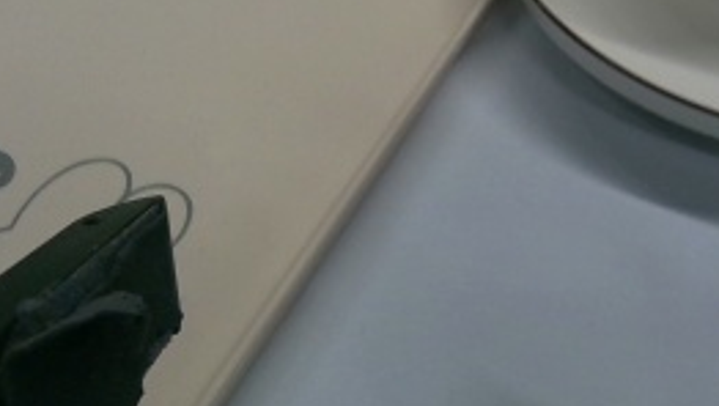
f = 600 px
viewer distance to the spot at pixel <445, 28>:
0.209 m
closest to lens, the spot at pixel <17, 124> or the spot at pixel <531, 382>:
the spot at pixel <531, 382>
camera-to-spot at pixel <624, 325> distance:
0.147 m
the spot at pixel <1, 89> vs the spot at pixel <363, 190> farther:
the spot at pixel <1, 89>
the spot at pixel <506, 275> depth from viewpoint:
0.158 m
